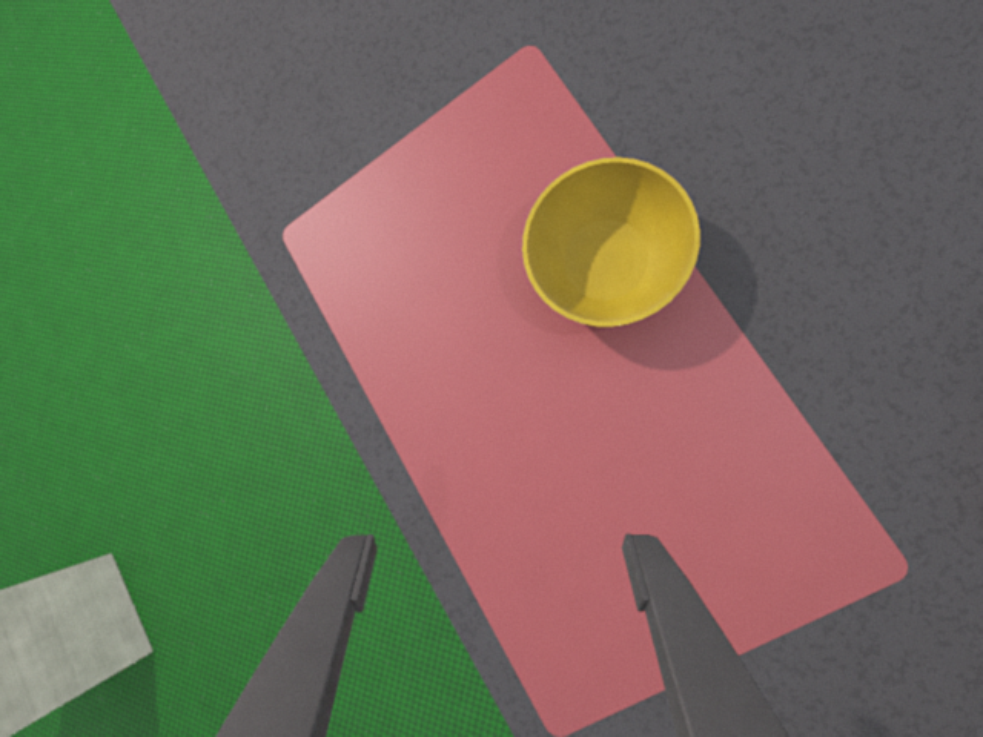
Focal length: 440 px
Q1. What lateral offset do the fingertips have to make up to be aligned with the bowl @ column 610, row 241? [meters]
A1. The side-to-side move that centers the gripper on the bowl @ column 610, row 241 is 0.087m right.

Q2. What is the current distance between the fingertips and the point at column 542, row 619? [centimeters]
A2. The Euclidean distance from the gripper fingertips to the point at column 542, row 619 is 25.0cm.

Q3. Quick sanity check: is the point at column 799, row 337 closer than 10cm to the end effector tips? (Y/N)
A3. N.

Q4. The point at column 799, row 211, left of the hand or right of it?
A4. To reach the point at column 799, row 211, the hand has to go right.

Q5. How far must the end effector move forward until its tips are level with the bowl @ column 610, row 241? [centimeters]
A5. The axial distance from the jaws to the bowl @ column 610, row 241 is 25.2cm.

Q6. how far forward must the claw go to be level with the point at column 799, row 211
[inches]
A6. In the gripper's forward direction, the gap from the tips to the point at column 799, row 211 measures 9.6in.

